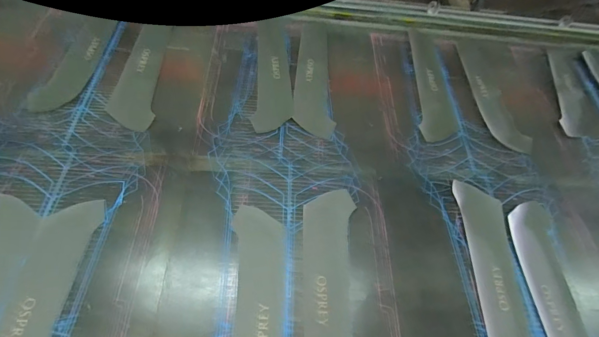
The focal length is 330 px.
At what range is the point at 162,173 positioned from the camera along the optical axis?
74.4cm

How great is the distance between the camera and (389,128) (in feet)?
2.869

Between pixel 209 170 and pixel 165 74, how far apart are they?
34.0 centimetres

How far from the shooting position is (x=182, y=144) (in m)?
0.785

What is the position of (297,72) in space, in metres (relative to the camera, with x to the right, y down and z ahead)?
(-0.006, -0.276, 0.955)

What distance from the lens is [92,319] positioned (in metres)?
0.578

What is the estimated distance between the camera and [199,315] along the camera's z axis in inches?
23.54

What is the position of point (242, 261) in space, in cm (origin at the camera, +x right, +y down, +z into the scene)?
(-11.3, 18.3, 65.6)

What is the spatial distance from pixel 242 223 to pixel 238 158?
6.56 inches

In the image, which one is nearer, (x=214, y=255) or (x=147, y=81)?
(x=214, y=255)

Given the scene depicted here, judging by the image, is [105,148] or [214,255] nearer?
[214,255]

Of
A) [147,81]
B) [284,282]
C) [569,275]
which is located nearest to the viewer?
[284,282]

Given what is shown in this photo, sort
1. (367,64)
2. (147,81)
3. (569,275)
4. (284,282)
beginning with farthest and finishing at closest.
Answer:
(367,64) > (147,81) > (569,275) > (284,282)

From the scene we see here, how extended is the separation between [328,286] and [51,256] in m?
0.523

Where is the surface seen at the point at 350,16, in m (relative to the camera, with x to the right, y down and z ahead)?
(0.175, -0.525, 1.149)

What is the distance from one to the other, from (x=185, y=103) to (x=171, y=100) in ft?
0.123

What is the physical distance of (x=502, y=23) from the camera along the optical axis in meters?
1.116

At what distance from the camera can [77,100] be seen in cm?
83.8

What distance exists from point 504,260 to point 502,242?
0.127ft

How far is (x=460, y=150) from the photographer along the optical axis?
2.788 feet

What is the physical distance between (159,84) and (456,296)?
0.864 m

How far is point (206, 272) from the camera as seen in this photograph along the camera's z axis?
2.101 feet
